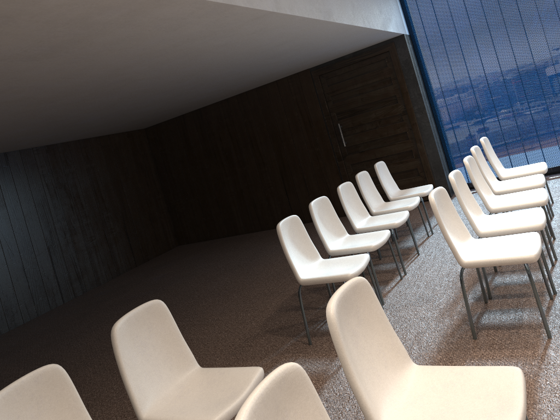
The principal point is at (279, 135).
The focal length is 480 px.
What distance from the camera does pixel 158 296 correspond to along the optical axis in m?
6.13

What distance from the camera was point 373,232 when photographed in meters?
4.28

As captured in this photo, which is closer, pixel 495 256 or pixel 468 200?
pixel 495 256

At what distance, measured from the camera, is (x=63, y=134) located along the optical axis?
7.05m

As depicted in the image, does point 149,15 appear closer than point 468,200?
Yes

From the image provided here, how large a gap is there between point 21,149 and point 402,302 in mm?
6177

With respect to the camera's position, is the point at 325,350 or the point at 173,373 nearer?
the point at 173,373

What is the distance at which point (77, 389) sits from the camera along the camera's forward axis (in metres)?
3.93

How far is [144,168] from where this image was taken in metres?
9.39

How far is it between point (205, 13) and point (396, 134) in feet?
15.3

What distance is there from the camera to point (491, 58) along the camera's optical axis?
21.7 feet

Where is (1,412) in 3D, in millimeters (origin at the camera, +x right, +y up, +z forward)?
(-1034, -1027, 1783)

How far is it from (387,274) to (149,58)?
291 cm

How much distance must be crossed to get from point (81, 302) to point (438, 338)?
18.9 ft

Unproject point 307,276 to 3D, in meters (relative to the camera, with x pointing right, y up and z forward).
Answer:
(0.20, -1.04, 3.55)

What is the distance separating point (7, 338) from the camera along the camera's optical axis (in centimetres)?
626

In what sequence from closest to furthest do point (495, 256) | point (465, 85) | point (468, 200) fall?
1. point (495, 256)
2. point (468, 200)
3. point (465, 85)

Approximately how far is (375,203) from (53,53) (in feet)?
11.9

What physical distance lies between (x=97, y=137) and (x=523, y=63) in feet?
22.9

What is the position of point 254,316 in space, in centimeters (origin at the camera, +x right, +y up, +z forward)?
(-24, -167, 443)

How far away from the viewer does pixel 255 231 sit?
8.67 metres

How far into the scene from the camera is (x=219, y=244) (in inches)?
336

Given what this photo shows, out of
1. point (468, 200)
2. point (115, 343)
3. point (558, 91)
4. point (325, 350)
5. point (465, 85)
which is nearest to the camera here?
point (115, 343)
